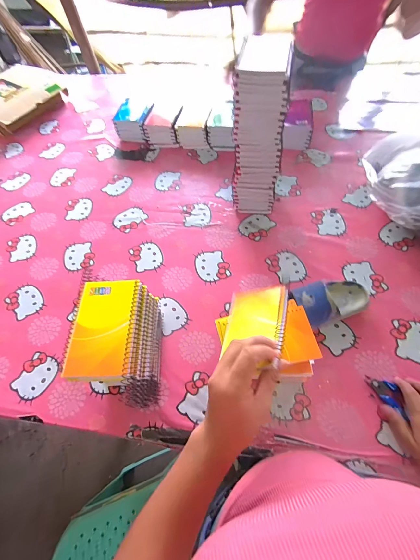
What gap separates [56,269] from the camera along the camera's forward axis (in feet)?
1.972

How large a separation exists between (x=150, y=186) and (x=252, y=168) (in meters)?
0.308

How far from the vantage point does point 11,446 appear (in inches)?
46.89

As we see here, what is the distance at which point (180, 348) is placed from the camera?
48.9 centimetres

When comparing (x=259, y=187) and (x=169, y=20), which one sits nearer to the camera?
(x=259, y=187)

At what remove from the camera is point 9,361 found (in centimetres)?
50.4

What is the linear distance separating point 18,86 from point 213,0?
1.051 meters

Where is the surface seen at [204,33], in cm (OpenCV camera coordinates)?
(-3.1, -136.5, 141.8)

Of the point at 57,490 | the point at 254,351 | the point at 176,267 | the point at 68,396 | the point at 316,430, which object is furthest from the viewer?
the point at 57,490

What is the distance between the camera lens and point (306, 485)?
0.274m

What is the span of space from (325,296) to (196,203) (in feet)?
1.308

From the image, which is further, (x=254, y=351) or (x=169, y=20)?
(x=169, y=20)

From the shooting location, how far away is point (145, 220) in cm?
65.5

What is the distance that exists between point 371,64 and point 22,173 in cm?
191.2

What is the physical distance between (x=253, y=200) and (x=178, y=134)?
0.353 m

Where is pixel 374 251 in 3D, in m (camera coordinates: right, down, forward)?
(0.366, -0.064, 0.571)

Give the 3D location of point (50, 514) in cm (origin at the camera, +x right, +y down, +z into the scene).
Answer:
(-73.3, 107.3, 117.3)

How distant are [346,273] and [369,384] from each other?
0.733ft

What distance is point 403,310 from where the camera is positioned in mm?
493

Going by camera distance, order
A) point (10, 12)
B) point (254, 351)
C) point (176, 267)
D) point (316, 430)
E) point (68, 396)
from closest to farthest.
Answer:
1. point (254, 351)
2. point (316, 430)
3. point (68, 396)
4. point (176, 267)
5. point (10, 12)

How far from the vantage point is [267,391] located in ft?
0.871

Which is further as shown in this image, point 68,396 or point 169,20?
point 169,20

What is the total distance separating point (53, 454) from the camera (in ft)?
4.007
